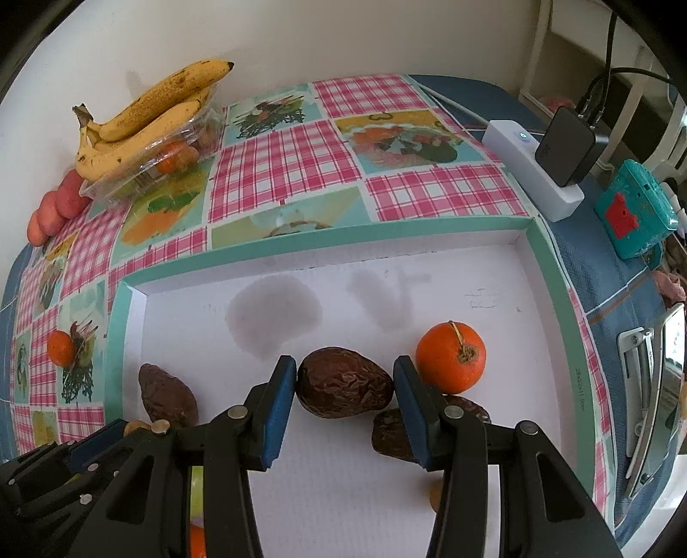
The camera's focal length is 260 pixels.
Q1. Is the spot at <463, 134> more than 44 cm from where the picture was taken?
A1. No

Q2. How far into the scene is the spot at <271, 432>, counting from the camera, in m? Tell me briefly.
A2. The distance between the lens and the spot at <271, 432> is 0.073 m.

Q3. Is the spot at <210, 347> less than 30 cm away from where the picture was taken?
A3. Yes

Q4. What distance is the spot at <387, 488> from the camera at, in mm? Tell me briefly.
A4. Measured from the camera, the spot at <387, 488> is 109 mm away.

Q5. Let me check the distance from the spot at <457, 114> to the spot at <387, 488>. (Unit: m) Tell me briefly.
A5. The real-world distance between the spot at <457, 114> and the spot at <387, 488> is approximately 0.352 m.

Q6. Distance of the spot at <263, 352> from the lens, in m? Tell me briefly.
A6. In camera coordinates, the spot at <263, 352> has a depth of 0.142 m.

